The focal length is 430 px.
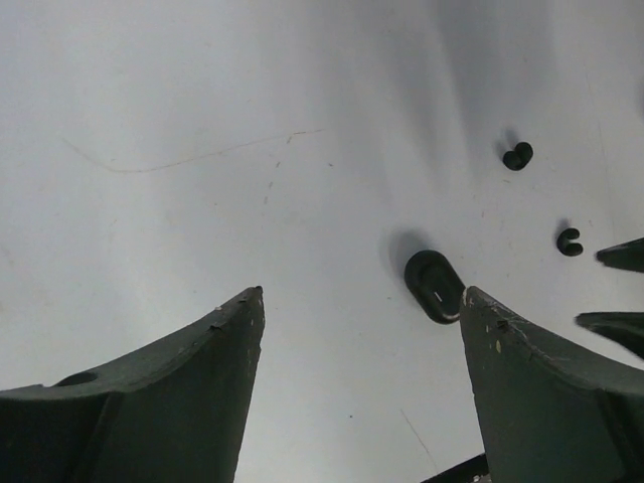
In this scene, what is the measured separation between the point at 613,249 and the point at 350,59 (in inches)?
9.05

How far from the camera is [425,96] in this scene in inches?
13.37

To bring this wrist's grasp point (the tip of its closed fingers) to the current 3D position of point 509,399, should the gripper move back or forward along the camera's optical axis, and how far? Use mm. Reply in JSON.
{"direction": "back", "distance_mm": 55}

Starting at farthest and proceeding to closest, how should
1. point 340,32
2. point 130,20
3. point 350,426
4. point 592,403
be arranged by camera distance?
point 350,426 > point 340,32 > point 130,20 > point 592,403

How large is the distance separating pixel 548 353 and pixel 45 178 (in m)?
0.295

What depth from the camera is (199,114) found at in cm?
29.8

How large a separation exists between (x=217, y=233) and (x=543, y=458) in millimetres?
262

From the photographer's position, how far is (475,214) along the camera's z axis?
362 millimetres

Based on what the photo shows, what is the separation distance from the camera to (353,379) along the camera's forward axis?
0.345 m

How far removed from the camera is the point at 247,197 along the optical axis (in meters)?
0.311

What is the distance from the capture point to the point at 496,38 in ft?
1.157

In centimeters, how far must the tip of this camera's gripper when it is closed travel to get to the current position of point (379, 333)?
20.9

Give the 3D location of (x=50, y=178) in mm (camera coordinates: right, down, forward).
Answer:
(-164, -38, 279)

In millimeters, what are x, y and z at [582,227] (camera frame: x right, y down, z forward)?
(252, -13, 395)

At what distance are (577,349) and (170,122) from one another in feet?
0.907

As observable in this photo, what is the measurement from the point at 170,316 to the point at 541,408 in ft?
0.884

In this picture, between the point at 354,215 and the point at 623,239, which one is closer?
the point at 354,215

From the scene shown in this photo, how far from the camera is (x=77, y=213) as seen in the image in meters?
0.285

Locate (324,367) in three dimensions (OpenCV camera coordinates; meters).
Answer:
(0.003, 0.098, 0.337)

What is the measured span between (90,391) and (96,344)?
0.827ft

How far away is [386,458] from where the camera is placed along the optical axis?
0.359 m

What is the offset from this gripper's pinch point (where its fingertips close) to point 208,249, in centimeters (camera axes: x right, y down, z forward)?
(-9.0, -1.4, 15.9)

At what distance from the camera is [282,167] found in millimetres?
315

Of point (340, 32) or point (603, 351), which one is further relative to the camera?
point (603, 351)

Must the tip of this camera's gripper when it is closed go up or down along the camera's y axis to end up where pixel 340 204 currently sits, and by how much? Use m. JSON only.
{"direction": "up", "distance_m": 0.047}

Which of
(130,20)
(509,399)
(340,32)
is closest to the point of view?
(509,399)

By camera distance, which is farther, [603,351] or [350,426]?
[603,351]
